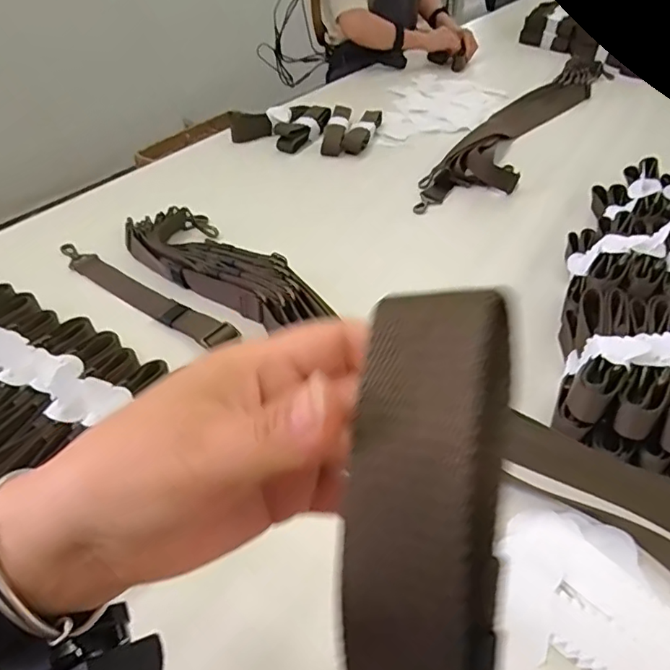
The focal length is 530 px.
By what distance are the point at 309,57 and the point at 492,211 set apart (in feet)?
3.627

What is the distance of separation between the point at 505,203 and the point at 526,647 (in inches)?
28.14

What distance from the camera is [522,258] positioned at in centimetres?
77.2

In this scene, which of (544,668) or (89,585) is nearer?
(89,585)

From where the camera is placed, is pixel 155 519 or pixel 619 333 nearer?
pixel 155 519

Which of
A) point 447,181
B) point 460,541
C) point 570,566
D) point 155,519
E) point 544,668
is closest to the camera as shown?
point 460,541

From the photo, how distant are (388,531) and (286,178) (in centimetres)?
96.1

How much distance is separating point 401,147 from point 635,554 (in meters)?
0.885

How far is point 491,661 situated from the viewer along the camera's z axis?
13.6 cm

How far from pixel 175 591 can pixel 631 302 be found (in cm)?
53.4

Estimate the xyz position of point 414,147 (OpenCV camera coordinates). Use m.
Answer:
(0.164, -0.388, 1.087)

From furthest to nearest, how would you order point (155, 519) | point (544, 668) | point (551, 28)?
point (551, 28) > point (544, 668) > point (155, 519)

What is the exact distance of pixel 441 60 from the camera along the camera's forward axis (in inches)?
59.10

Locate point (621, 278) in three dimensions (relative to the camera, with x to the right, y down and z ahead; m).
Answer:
(0.333, -0.066, 0.610)

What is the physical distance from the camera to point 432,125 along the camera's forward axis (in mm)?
1163

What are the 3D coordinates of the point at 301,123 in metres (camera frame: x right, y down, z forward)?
(-0.067, -0.423, 1.051)

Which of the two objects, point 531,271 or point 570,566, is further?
point 531,271

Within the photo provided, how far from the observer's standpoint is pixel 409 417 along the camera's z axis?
0.134m

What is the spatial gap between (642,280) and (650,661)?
15.80 inches

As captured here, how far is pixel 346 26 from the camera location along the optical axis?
1366mm

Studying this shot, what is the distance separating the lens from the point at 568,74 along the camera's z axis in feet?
4.499

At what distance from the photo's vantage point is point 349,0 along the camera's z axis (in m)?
1.401

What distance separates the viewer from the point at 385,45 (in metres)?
1.360
